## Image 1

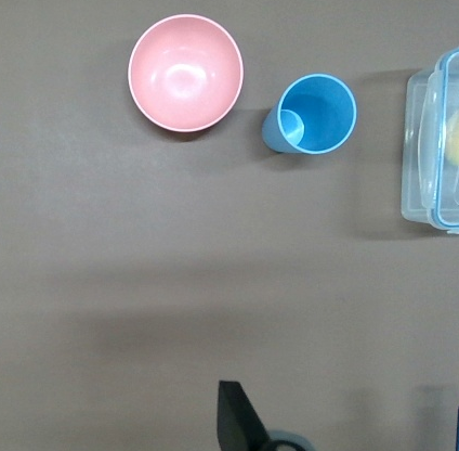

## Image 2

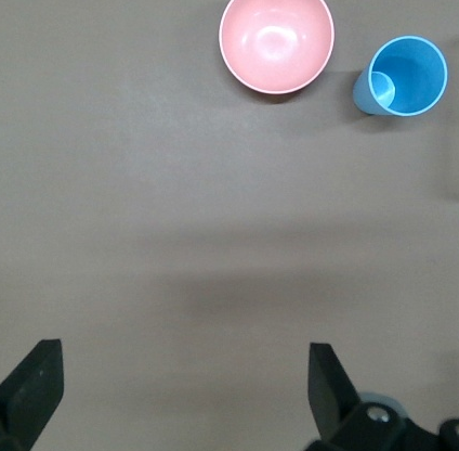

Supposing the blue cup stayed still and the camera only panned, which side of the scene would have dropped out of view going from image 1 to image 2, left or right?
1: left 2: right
2
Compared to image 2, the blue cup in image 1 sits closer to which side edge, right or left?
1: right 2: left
2
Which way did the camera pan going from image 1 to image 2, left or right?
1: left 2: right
1
